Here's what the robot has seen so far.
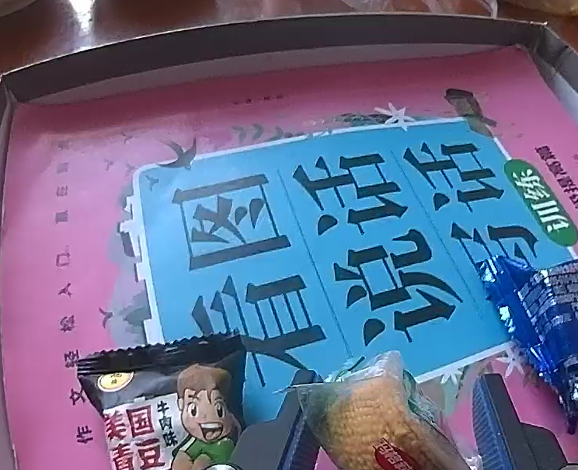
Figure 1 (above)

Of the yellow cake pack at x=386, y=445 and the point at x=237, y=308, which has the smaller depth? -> yellow cake pack at x=386, y=445
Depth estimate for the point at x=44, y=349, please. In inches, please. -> 5.7
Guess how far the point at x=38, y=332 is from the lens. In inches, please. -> 5.8
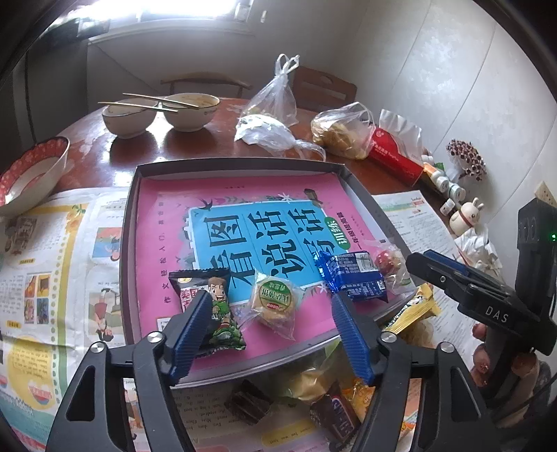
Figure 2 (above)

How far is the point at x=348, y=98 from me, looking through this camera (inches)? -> 41.0
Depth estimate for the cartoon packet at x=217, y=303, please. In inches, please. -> 5.8
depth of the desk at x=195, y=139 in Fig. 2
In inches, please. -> 13.4
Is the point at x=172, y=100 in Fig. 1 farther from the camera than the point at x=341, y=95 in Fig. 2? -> no
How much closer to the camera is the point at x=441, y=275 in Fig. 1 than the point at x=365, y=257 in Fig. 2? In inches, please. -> 1.7
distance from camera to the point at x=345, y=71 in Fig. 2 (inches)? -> 40.2
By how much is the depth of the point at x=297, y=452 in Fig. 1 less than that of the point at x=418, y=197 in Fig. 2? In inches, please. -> 12.8
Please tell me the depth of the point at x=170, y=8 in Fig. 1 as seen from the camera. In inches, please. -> 11.9
